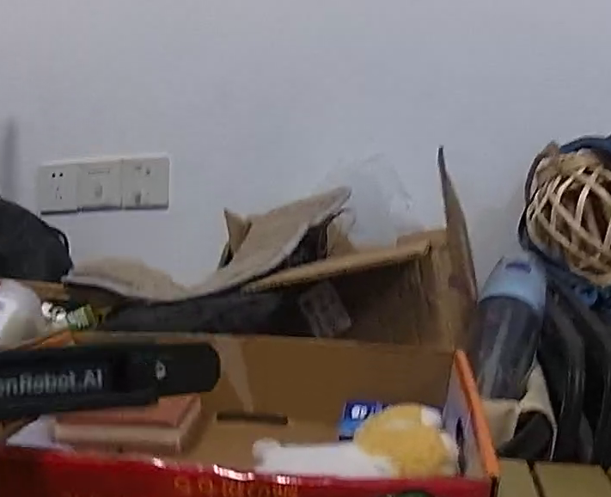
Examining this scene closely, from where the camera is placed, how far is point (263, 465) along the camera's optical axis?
0.336 m

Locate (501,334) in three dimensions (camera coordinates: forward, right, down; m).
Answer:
(0.590, 0.187, 0.078)

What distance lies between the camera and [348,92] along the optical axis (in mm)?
1015

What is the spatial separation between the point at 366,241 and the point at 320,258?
6.78 inches

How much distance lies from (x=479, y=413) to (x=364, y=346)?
156 millimetres

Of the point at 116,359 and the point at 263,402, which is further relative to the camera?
the point at 263,402

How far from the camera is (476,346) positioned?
596 mm

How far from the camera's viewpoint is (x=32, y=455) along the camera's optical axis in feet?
0.949

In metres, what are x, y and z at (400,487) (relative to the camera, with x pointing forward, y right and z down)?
(0.262, 0.041, 0.103)

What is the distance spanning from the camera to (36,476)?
0.288 m

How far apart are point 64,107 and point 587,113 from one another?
2.903 ft

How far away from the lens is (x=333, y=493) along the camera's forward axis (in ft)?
0.870

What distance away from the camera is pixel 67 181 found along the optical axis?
1102 mm

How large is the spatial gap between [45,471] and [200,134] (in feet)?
2.721

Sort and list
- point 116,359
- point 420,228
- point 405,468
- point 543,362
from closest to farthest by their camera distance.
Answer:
point 116,359 → point 405,468 → point 543,362 → point 420,228

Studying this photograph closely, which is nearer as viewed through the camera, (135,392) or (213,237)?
(135,392)

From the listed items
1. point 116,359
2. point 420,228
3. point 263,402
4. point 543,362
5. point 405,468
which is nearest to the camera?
point 116,359

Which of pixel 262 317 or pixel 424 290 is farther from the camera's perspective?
pixel 424 290

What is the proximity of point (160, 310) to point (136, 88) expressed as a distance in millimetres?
621

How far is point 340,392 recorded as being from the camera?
492 mm

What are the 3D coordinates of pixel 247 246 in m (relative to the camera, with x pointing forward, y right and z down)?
(0.732, -0.066, -0.003)

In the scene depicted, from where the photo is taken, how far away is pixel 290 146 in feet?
3.404

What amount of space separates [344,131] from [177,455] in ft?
2.284
